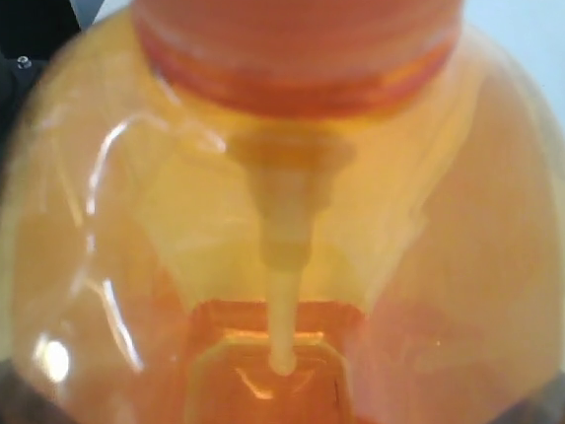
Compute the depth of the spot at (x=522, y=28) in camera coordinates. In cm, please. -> Roughly 40.3 cm.
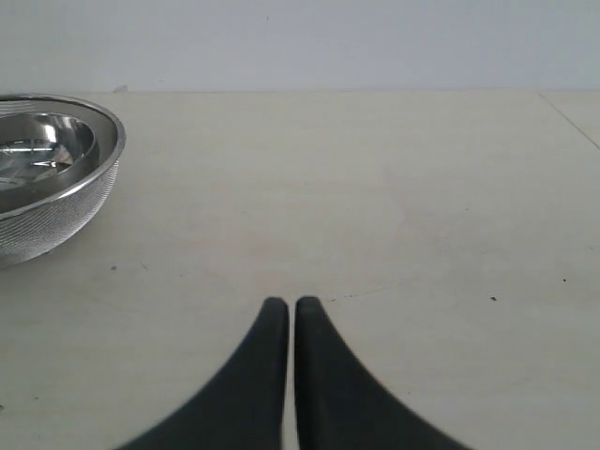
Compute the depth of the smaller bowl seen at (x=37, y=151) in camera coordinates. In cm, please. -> Roughly 42.3 cm.
